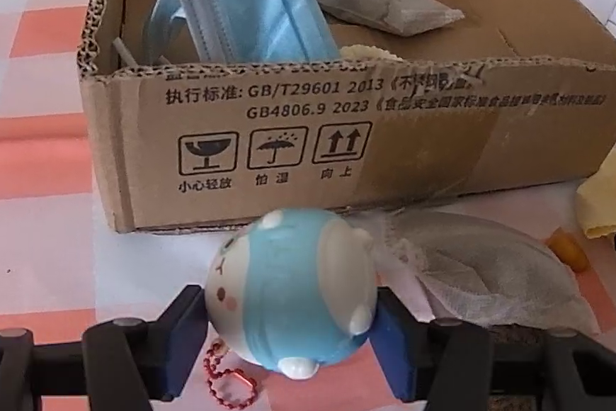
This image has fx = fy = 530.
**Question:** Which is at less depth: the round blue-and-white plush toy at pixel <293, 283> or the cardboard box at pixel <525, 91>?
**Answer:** the round blue-and-white plush toy

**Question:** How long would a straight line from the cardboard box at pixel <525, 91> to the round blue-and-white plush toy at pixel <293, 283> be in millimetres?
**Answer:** 131 mm

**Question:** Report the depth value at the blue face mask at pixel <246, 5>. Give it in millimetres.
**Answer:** 192 mm

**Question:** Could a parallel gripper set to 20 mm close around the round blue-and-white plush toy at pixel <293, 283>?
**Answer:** no

